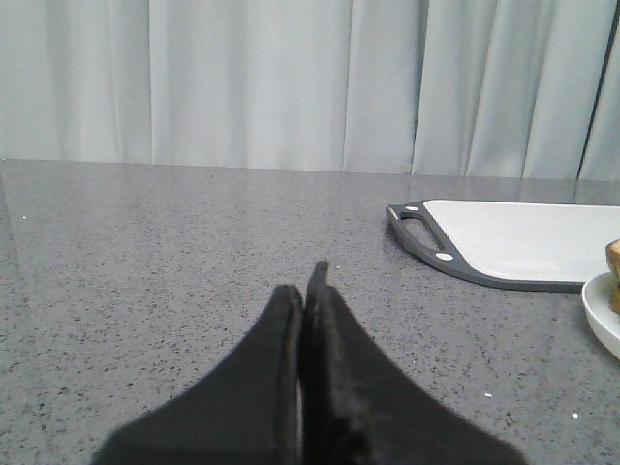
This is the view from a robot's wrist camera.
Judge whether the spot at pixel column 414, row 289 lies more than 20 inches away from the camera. No
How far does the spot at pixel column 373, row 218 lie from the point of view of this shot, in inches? Roughly 22.0 inches
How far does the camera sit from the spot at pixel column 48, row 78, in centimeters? Roughly 73.5 centimeters
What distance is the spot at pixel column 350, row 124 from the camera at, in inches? Roughly 30.1 inches
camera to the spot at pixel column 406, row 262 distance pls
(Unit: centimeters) Roughly 43.6 centimeters
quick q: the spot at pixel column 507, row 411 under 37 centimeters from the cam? Yes
